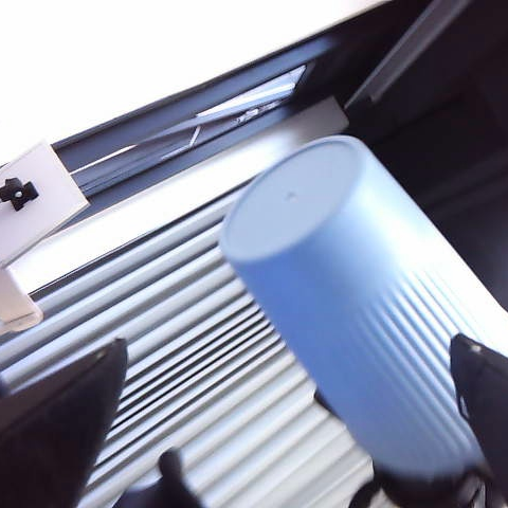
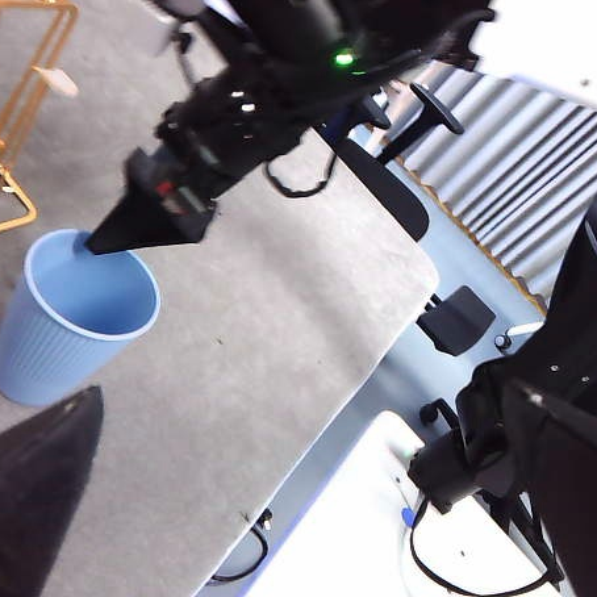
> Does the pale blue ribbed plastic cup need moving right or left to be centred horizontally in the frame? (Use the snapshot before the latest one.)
Left
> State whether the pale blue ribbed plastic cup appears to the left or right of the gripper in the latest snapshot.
Left
